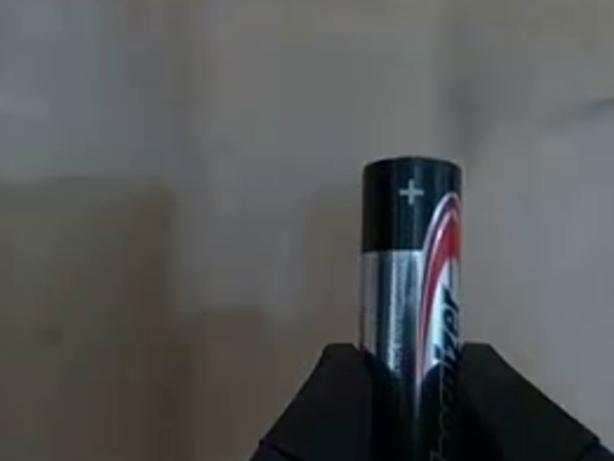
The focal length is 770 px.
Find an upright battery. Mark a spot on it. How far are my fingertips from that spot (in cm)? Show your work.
Where the fingertips would meet: pixel (398, 374), depth ≈ 10.9 cm
Upright battery: pixel (412, 325), depth ≈ 9.3 cm
Forward = object depth - fingertip depth = 9.3 - 10.9 = -1.6 cm
Right of the fingertips ≈ 0.0 cm
Down from the fingertips ≈ -0.9 cm
Straight-line distance = sqrt(forward^2 + right^2 + down^2) = sqrt((-1.6)^2 + 0.0^2 + (-0.9)^2) = 1.8 cm
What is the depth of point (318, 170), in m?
0.133
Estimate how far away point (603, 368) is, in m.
0.140
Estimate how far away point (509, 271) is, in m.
0.138
